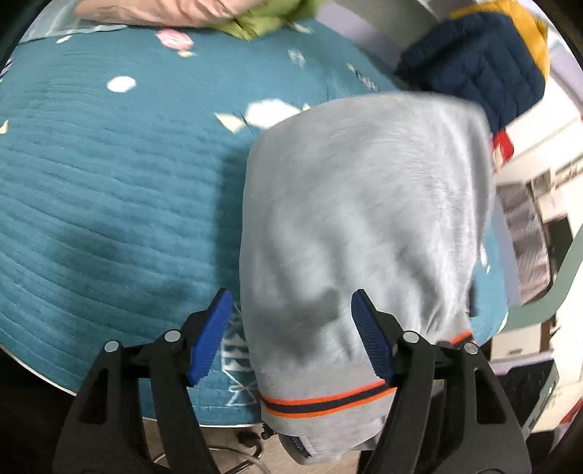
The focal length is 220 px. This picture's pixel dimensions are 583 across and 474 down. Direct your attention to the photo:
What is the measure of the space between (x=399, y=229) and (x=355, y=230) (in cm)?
3.3

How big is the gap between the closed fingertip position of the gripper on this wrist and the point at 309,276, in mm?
15

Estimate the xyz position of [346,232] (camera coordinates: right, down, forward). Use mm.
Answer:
(34, -1, 138)

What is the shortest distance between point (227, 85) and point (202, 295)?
28.9 cm

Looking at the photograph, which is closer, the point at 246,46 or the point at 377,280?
the point at 377,280

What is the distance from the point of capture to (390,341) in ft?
0.23

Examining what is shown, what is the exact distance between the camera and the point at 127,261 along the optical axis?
14.9cm

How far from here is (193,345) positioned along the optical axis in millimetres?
67

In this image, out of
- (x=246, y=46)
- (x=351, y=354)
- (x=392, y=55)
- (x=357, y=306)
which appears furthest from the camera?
(x=392, y=55)

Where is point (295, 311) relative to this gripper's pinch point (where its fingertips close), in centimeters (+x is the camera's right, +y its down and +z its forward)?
(0.3, 1.4, 0.4)

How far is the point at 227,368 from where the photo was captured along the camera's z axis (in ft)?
0.54

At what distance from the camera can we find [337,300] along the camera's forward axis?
13.2 cm

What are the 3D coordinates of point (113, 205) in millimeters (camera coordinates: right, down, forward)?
(-162, -26, 153)

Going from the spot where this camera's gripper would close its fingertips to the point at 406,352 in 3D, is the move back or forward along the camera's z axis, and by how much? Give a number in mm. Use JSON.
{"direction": "back", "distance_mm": 65}

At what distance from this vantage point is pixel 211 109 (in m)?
0.24

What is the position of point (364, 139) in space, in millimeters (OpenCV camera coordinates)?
(53, -70, 146)

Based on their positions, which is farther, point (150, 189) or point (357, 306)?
point (150, 189)

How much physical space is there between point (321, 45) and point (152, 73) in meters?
0.56

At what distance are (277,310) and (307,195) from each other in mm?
78

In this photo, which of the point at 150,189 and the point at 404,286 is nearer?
the point at 404,286

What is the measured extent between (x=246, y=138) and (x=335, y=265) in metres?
0.20

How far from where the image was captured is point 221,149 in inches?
9.00

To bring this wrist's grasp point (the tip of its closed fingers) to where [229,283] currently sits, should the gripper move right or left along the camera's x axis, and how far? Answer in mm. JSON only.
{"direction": "left", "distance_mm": 55}

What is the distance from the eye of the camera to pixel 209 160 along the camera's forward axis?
0.22m

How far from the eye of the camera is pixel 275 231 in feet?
0.48

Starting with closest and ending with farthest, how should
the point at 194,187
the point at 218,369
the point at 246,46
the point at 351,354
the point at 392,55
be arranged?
the point at 351,354, the point at 218,369, the point at 194,187, the point at 246,46, the point at 392,55

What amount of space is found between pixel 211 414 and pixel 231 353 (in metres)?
0.06
